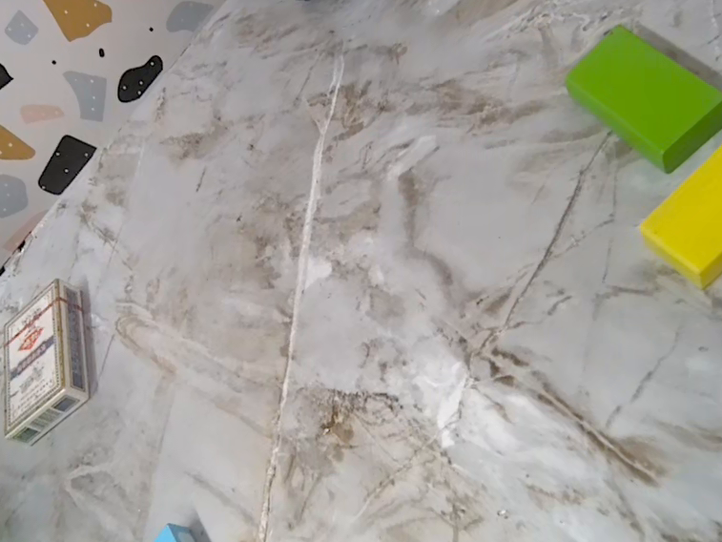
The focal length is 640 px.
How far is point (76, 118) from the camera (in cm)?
56.6
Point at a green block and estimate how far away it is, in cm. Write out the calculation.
Position in the image: (649, 98)
Edges: (589, 52), (705, 141)
Size in pixels = sqrt((705 - 589)**2 + (141 - 52)**2) = 146 px
True size ~ 6.1 cm
Depth = focal length * true size / size in pixels = 640 * 6.1 / 146 = 26.7 cm
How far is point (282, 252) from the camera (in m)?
0.354
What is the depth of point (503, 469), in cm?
24.7
